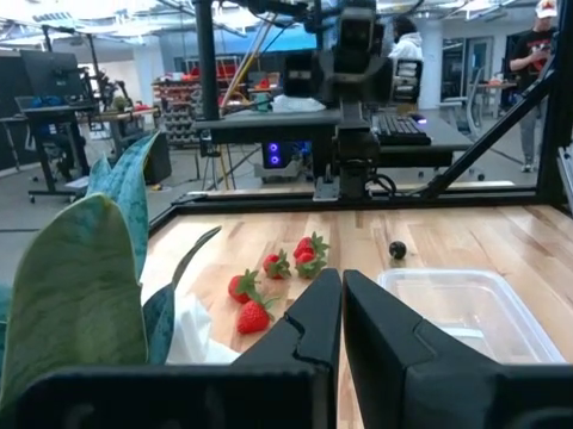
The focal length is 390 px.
Seen from the camera, the spot at (449, 216) lies at a depth of 0.7m.
Seen from the camera, the spot at (347, 196) lies at a depth of 0.8m.
Seen from the camera, the spot at (54, 204) lies at a depth of 3.7m.
Seen from the camera, the spot at (174, 247) lies at a depth of 0.7m.
Seen from the camera, the spot at (146, 93) lies at a depth of 4.9m.
